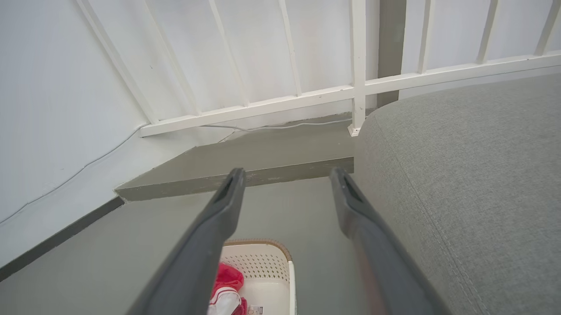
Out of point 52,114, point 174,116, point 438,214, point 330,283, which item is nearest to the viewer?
point 438,214

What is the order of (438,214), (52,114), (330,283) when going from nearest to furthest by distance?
(438,214), (330,283), (52,114)

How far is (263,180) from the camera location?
2.583 feet

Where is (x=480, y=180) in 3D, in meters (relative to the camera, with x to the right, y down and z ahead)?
(0.215, 0.027, 0.224)

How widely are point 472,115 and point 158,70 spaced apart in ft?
3.132

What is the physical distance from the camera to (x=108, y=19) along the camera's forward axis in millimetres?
670

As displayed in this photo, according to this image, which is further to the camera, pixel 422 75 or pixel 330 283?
pixel 422 75

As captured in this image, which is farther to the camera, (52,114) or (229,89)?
(229,89)

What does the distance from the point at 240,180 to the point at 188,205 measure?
2.612ft

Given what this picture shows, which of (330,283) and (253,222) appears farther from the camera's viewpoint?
(253,222)

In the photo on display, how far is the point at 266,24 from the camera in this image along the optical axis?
2.704 ft

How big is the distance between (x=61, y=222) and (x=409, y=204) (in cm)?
114.2

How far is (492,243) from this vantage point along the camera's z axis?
0.180 meters

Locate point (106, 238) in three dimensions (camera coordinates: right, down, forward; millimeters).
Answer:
(-634, 300, 755)

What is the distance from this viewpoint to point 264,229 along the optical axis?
64.0cm

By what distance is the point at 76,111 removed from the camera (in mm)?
702

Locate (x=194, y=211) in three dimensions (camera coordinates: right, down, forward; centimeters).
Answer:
(-30.9, 19.8, 76.7)

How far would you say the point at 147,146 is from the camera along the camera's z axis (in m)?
0.889

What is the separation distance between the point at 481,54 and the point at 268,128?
80.4 cm

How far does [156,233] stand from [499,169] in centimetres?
86.5

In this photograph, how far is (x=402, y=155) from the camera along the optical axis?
1.018 feet

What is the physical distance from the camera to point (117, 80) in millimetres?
746

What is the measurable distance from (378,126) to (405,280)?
0.380 meters
